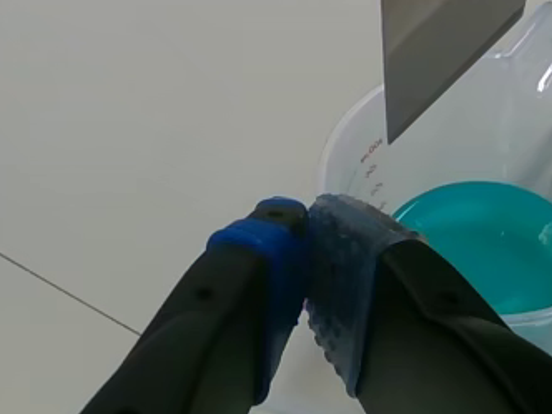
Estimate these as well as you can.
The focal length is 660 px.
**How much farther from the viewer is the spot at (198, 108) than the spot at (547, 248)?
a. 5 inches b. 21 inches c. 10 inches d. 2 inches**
a. 5 inches

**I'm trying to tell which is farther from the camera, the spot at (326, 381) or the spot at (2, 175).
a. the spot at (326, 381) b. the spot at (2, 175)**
b. the spot at (2, 175)

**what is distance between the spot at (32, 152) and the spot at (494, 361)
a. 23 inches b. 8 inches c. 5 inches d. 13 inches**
d. 13 inches

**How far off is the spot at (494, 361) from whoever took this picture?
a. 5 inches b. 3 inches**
b. 3 inches

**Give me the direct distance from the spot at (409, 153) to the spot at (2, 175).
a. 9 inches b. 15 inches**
a. 9 inches

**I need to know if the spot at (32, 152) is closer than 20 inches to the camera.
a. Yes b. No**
a. Yes

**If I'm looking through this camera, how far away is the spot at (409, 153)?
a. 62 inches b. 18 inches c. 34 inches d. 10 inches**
d. 10 inches

